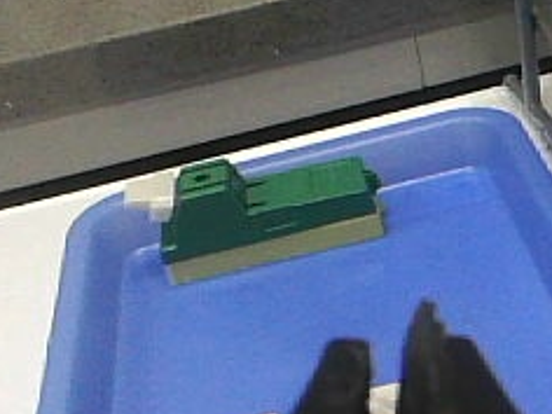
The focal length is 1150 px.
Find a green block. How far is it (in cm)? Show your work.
Position in the image: (232, 223)
Endpoints: (163, 229), (377, 179)
Span in pixels = sqrt((377 - 163)**2 + (229 - 179)**2) = 220 px
True span ~ 11.5 cm
Depth = focal length * true span / span in pixels = 1150 * 11.5 / 220 = 60.1 cm
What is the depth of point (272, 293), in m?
0.588
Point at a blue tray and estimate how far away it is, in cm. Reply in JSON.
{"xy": [160, 363], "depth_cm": 55.6}
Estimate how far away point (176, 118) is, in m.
0.725
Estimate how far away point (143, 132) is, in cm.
72.6
